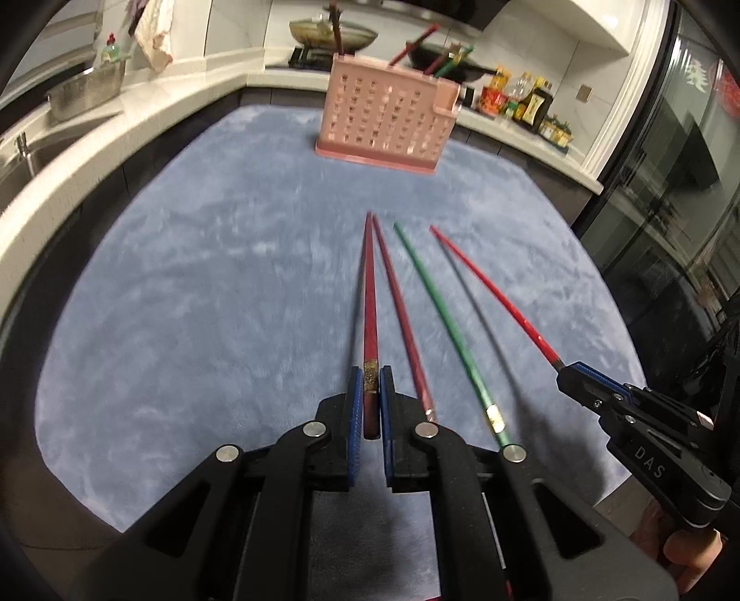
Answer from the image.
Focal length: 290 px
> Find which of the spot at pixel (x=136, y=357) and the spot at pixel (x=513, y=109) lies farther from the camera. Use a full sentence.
Of the spot at pixel (x=136, y=357) and the spot at pixel (x=513, y=109), the one with the larger depth is the spot at pixel (x=513, y=109).
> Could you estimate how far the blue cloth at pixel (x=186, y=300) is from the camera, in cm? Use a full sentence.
Measured from the camera, the blue cloth at pixel (x=186, y=300) is 18.1 centimeters away.
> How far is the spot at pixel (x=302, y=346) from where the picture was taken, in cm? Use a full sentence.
The range from the camera to the spot at pixel (x=302, y=346) is 18.6 centimeters.
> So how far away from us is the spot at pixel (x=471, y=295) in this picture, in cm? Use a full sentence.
The spot at pixel (x=471, y=295) is at a depth of 25.5 centimeters.
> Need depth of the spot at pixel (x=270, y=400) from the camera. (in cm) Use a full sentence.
The spot at pixel (x=270, y=400) sits 15.9 centimeters from the camera.
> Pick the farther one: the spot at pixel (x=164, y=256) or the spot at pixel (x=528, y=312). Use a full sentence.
Depth comparison of the spot at pixel (x=164, y=256) and the spot at pixel (x=528, y=312): the farther is the spot at pixel (x=528, y=312).
